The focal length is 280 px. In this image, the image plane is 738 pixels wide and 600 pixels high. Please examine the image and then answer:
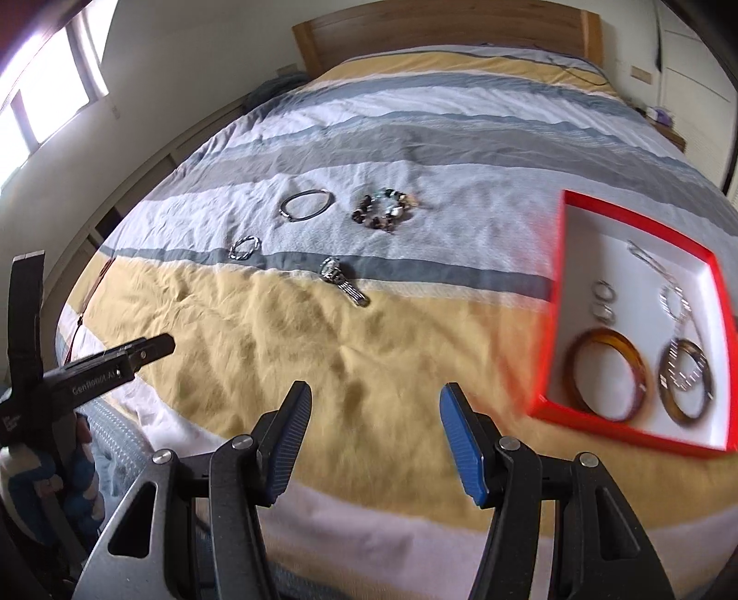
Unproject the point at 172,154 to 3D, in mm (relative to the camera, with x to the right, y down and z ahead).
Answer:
(-1144, -900, 1102)

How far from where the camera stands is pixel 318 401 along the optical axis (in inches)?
7.11

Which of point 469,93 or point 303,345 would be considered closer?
point 303,345

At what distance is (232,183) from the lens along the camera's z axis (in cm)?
46.7

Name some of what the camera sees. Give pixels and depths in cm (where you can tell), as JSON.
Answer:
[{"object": "watch", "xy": [343, 279], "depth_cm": 24.5}, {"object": "red box", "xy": [560, 295]}, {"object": "twisted silver bracelet", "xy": [245, 246]}, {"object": "dark bangle", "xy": [687, 380]}, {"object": "silver bangle", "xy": [306, 204]}, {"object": "beaded bracelet", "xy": [382, 210]}]

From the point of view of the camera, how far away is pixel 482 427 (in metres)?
0.083

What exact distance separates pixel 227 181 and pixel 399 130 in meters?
0.359

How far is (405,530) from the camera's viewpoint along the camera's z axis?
0.128 metres

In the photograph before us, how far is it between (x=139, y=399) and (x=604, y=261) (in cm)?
48.9

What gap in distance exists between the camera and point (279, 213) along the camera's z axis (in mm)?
336

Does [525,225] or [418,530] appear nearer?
[418,530]

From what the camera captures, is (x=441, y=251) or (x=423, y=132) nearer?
(x=441, y=251)

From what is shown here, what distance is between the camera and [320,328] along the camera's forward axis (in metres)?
0.216

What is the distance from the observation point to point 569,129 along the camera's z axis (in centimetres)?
35.9

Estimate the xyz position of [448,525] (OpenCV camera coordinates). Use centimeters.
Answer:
(4.2, 12.2, 12.7)

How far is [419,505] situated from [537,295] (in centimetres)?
17.1

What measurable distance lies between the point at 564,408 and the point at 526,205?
0.714 ft

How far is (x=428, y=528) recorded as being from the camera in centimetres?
12.7
